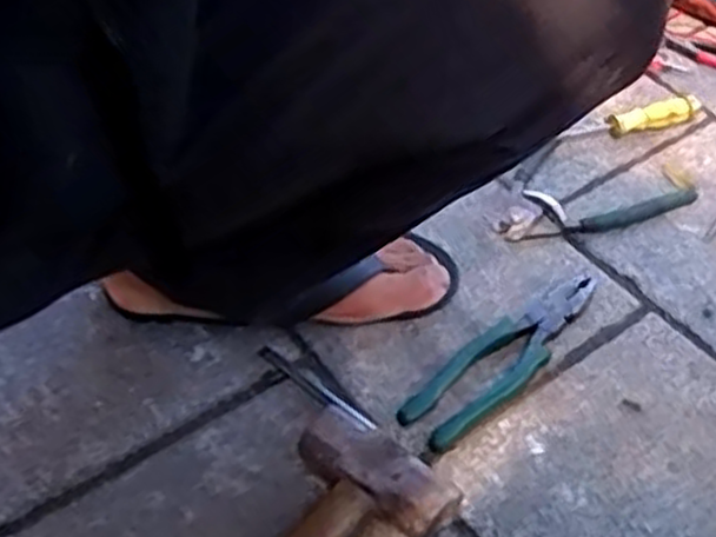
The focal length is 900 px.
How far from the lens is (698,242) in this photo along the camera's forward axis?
75.8 cm

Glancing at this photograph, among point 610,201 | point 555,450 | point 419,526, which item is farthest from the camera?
point 610,201

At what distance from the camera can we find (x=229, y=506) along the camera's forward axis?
2.056ft

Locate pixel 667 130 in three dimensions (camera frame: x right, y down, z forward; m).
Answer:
(0.314, -0.140, 0.865)

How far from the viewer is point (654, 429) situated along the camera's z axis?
2.089 ft

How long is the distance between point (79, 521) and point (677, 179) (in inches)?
22.23

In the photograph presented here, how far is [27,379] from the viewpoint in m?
0.700

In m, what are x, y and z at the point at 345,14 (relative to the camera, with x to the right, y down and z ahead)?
(-0.005, -0.117, 0.411)

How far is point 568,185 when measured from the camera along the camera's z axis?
0.829 metres

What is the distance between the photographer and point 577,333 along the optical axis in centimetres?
70.5

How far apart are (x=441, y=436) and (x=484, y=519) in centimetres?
6.6

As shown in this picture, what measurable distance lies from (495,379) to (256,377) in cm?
17.6

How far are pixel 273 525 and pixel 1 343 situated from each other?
0.255 metres

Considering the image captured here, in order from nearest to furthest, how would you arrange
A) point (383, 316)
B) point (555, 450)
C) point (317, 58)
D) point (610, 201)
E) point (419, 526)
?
point (317, 58) → point (419, 526) → point (555, 450) → point (383, 316) → point (610, 201)

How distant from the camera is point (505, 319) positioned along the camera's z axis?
2.317 feet

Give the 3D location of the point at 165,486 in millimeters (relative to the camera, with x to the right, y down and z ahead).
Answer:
(-120, 141, 638)

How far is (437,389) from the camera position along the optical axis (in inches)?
25.91

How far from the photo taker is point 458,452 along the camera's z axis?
2.087 ft

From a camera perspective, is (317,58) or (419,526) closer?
(317,58)

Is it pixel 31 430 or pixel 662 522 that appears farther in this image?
pixel 31 430

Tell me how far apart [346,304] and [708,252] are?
31.9 centimetres

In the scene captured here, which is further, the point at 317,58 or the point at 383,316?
the point at 383,316

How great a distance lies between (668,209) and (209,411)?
0.430 m
